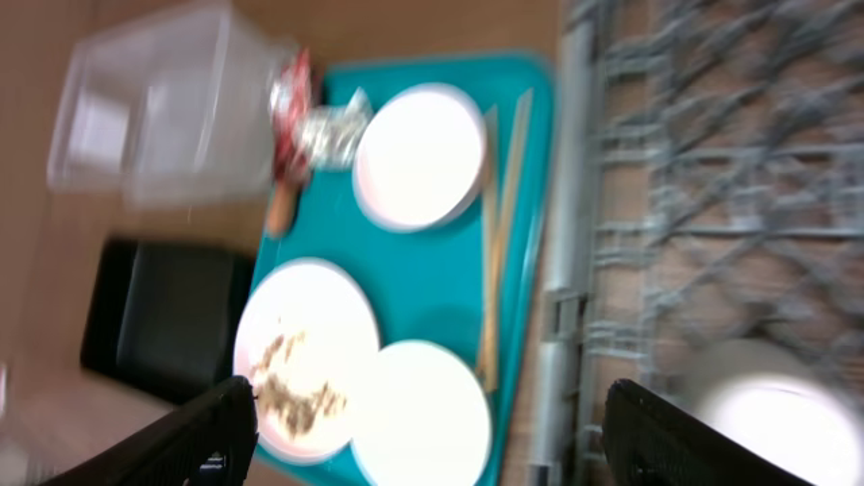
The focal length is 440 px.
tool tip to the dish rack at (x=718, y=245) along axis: 19.3 cm
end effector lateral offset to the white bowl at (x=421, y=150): left: 0.7 cm
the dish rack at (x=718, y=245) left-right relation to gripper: right
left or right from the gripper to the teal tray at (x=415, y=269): left
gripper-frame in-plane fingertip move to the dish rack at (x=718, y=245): right: 19.3 cm, then down: 5.2 cm
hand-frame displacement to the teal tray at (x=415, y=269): left: 1.4 cm, then down: 12.0 cm, then forward: 28.5 cm
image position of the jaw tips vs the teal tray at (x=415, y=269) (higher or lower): lower
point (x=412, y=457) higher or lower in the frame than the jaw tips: lower
